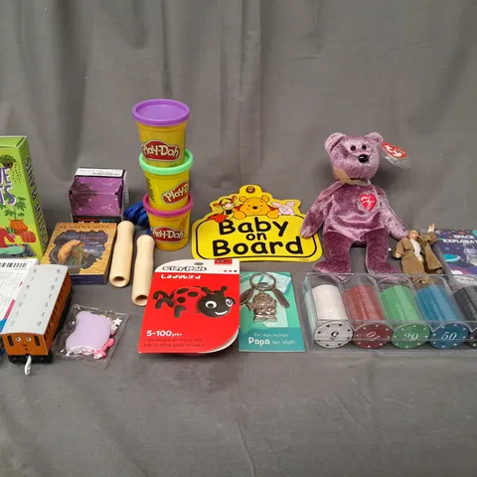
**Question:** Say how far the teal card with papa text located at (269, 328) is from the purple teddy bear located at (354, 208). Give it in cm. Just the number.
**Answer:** 22

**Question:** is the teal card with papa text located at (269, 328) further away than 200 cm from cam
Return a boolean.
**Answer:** false

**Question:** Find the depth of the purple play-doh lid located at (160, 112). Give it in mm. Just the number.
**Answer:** 903

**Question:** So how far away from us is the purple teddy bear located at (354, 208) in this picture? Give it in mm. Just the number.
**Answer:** 982

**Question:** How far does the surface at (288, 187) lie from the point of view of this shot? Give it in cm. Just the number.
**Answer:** 109

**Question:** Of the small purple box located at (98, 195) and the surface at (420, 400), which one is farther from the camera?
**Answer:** small purple box located at (98, 195)

